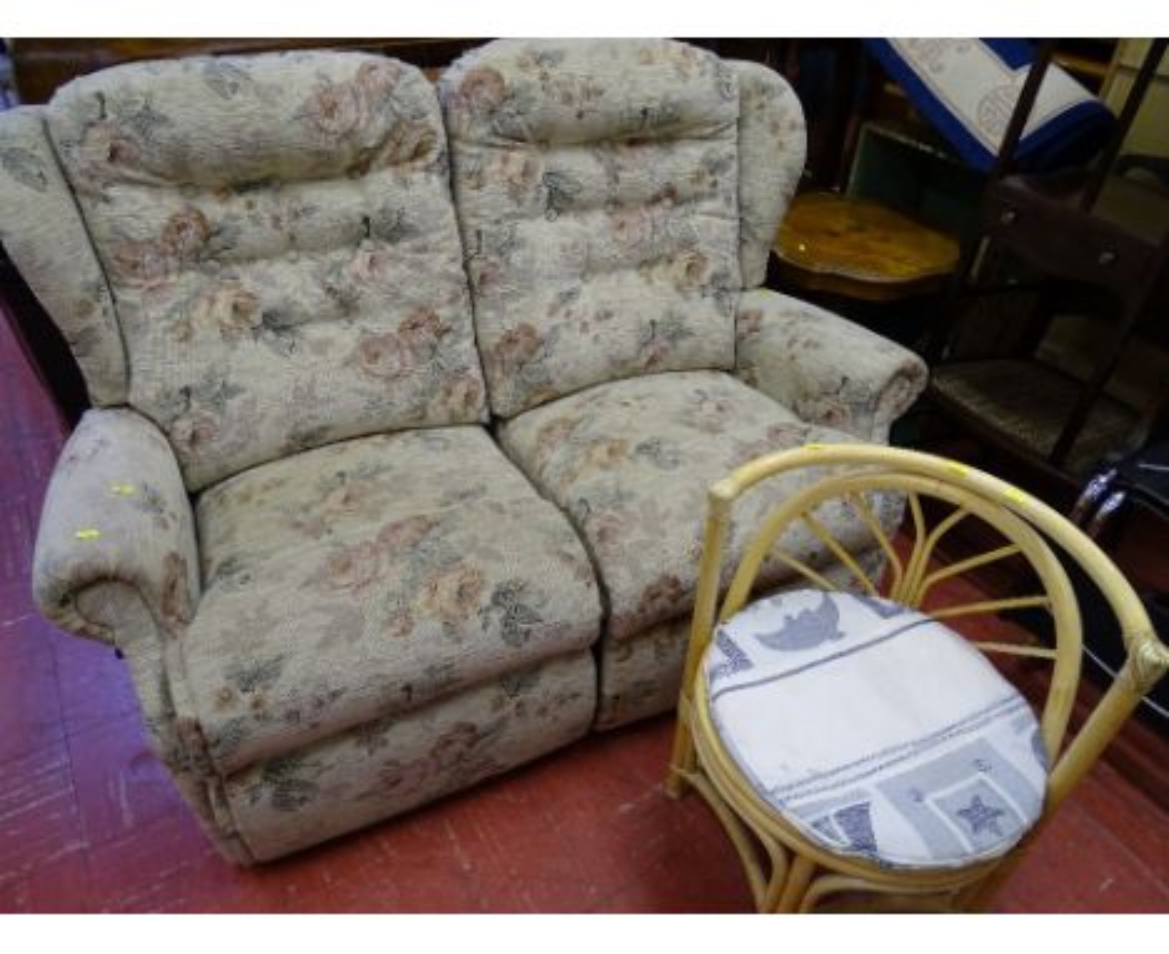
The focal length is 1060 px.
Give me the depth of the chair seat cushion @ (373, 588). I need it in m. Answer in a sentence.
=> From the viewpoint of this photo, the chair seat cushion @ (373, 588) is 1.44 metres away.
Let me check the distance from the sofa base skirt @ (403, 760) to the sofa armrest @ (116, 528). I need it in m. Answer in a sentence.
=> Taking depth into account, the sofa base skirt @ (403, 760) and the sofa armrest @ (116, 528) are 0.50 metres apart.
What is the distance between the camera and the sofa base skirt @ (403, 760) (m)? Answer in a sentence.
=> From the lens, the sofa base skirt @ (403, 760) is about 1.50 metres away.
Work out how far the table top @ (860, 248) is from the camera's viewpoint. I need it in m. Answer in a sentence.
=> Looking through the camera, the table top @ (860, 248) is about 2.21 metres away.
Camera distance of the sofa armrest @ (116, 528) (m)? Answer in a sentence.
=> The distance between the lens and the sofa armrest @ (116, 528) is 1.33 metres.
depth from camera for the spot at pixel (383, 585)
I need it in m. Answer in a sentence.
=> Measured from the camera, the spot at pixel (383, 585) is 1.45 metres away.
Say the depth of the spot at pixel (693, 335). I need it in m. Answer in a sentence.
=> The picture puts the spot at pixel (693, 335) at a depth of 1.98 metres.
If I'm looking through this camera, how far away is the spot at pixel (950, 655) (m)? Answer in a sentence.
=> The range from the camera to the spot at pixel (950, 655) is 1.40 metres.
